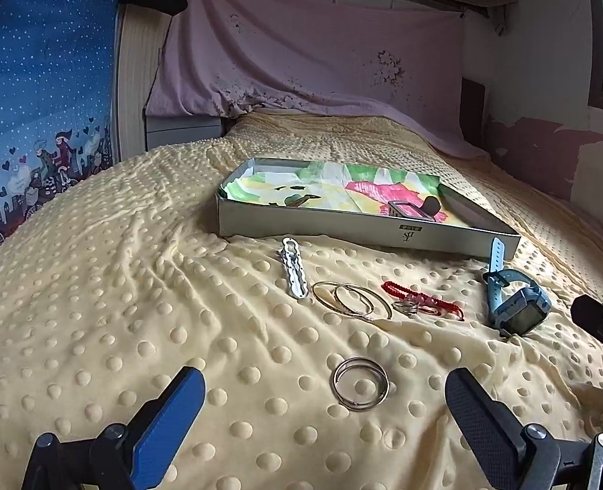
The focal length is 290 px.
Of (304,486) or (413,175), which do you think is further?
(413,175)

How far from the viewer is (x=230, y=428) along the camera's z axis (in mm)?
112

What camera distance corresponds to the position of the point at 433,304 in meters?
0.215

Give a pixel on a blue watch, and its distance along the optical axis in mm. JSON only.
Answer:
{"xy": [516, 306], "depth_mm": 174}

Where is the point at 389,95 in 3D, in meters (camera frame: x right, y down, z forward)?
(0.477, -0.880, 1.460)

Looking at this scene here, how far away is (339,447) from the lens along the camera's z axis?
10.4 centimetres

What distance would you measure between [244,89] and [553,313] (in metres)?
1.452

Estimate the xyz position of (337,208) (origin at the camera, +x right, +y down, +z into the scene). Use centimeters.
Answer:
(4.3, -4.6, 35.6)

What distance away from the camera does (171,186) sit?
39.4 centimetres

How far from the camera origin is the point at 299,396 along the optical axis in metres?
0.129

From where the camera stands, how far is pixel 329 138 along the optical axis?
1004mm

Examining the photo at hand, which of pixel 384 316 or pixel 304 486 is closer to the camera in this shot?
pixel 304 486

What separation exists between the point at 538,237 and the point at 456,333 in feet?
2.133

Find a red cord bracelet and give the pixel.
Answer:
(424, 298)

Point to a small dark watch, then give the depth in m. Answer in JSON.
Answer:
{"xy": [412, 209], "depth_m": 0.297}

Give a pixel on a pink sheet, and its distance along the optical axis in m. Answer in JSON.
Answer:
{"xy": [311, 63], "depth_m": 1.387}

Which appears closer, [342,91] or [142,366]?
[142,366]

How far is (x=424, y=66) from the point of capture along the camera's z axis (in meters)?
1.386

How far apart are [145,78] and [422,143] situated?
1379 millimetres

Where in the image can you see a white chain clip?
(295, 273)

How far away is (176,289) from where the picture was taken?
0.181 m

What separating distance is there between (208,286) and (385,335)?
11.6 cm

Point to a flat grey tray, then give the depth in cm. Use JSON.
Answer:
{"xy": [311, 228], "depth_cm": 26.4}
